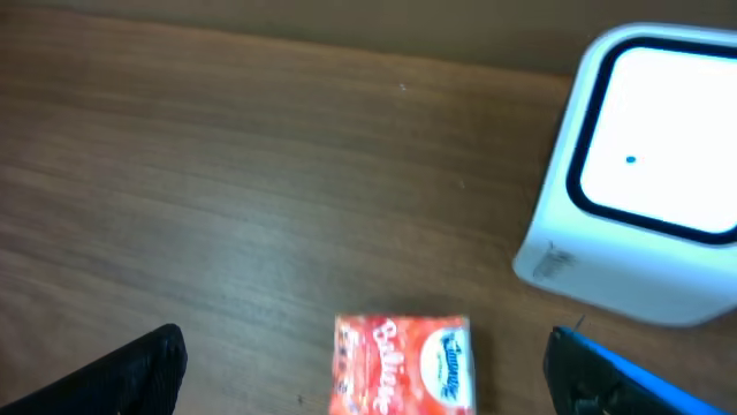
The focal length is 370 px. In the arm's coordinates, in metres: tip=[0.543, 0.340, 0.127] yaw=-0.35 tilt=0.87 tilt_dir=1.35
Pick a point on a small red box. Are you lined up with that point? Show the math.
Small red box: at (403, 368)
Going straight down, the gripper lands at: (395, 361)
Offset right in the picture ≈ 0.004 m
Offset up in the picture ≈ -0.003 m
Picture right, in the arm's axes = (cos(yaw), sin(yaw)) = (cos(-0.35), sin(-0.35)) = (0.939, -0.343)
Picture up, in the arm's axes = (-sin(yaw), cos(yaw)) = (0.343, 0.939)
Move = offset right × picture right + offset up × picture up = 0.004 × (0.939, -0.343) + (-0.003) × (0.343, 0.939) = (0.003, -0.004) m
New position = tip + move = (0.543, 0.340) + (0.003, -0.004) = (0.546, 0.336) m
Length of the move = √(0.003² + (-0.004)²) = 0.005 m
Lined up (within 0.02 m)? 0.005 < 0.02, so yes
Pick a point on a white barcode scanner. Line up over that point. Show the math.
White barcode scanner: at (645, 173)
Going straight down, the gripper lands at: (395, 361)
Offset right in the picture ≈ 0.117 m
Offset up in the picture ≈ 0.076 m
Picture right, in the arm's axes = (cos(yaw), sin(yaw)) = (cos(-0.35), sin(-0.35)) = (0.939, -0.343)
Picture up, in the arm's axes = (-sin(yaw), cos(yaw)) = (0.343, 0.939)
Move = offset right × picture right + offset up × picture up = 0.117 × (0.939, -0.343) + 0.076 × (0.343, 0.939) = (0.136, 0.031) m
New position = tip + move = (0.543, 0.340) + (0.136, 0.031) = (0.679, 0.371) m
Length of the move = √(0.136² + 0.031²) = 0.139 m
Lined up before moving (within 0.02 m)? 0.139 ≥ 0.02, so no
